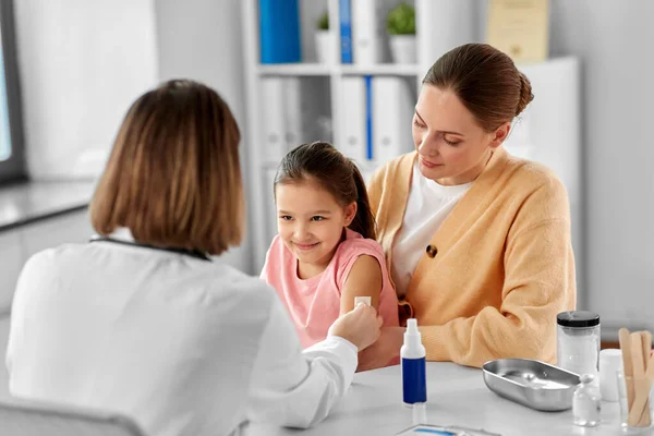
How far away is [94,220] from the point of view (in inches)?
56.2

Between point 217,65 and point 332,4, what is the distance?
59 centimetres

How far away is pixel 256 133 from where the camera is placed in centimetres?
435

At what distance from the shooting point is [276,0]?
4.25 metres

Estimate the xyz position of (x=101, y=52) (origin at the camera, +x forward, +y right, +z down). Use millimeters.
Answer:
(3863, -886, -650)

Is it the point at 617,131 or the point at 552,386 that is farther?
the point at 617,131

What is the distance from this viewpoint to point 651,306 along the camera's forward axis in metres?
4.10

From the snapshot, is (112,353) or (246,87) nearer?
(112,353)

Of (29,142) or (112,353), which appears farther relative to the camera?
(29,142)

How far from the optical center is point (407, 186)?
2.21 metres

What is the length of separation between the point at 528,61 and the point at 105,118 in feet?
5.57

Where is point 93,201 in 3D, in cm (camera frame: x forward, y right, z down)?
(143, -34, -2)

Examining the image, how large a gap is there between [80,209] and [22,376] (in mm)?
2205

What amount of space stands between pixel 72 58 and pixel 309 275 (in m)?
2.11

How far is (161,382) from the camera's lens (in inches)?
52.3

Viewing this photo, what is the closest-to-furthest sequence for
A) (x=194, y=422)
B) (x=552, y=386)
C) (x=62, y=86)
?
(x=194, y=422) → (x=552, y=386) → (x=62, y=86)

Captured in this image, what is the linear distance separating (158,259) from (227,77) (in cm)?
304

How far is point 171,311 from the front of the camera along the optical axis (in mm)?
1332

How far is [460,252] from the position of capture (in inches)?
79.7

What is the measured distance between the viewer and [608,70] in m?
4.02

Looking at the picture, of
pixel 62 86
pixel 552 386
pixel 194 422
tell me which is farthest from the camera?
pixel 62 86

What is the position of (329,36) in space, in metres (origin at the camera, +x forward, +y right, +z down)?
(4.16, 0.01, -0.77)

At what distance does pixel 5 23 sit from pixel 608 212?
8.36 ft
